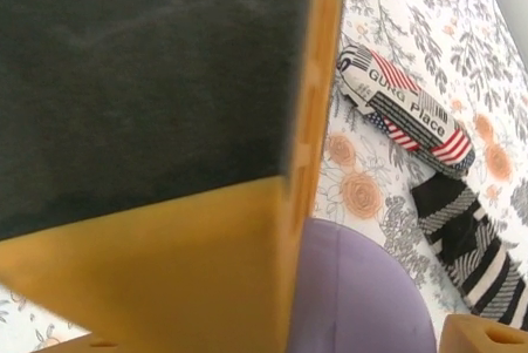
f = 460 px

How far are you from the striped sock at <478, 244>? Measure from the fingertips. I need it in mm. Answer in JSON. {"value_mm": 367}
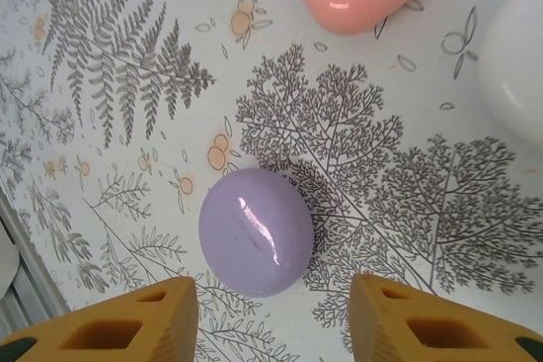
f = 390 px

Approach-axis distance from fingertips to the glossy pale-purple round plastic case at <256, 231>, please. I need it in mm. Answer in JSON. {"value_mm": 44}
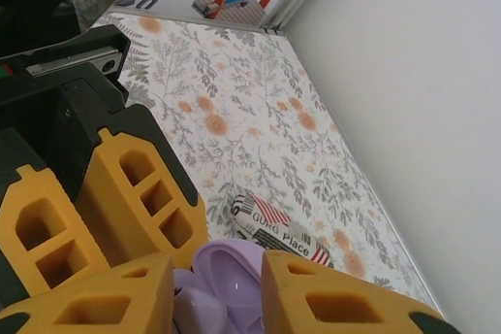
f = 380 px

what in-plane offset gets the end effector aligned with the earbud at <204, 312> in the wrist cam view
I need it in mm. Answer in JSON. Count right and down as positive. {"right_mm": -3, "down_mm": 13}
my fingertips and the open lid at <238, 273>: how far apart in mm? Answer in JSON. {"value_mm": 17}
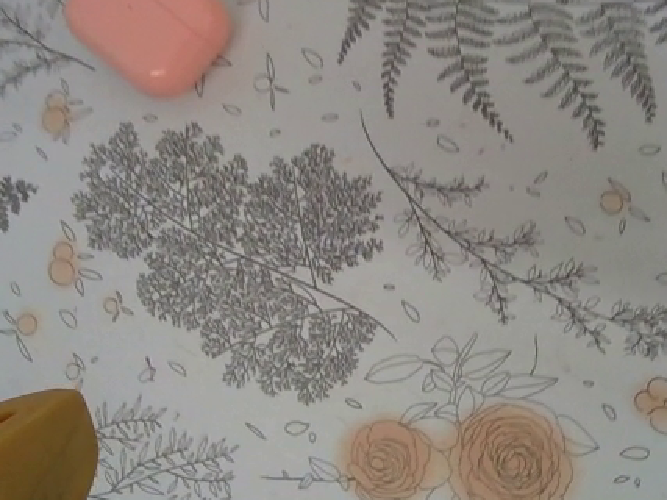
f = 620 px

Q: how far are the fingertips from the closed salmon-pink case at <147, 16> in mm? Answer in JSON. {"value_mm": 181}
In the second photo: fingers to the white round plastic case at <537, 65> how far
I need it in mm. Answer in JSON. {"value_mm": 84}
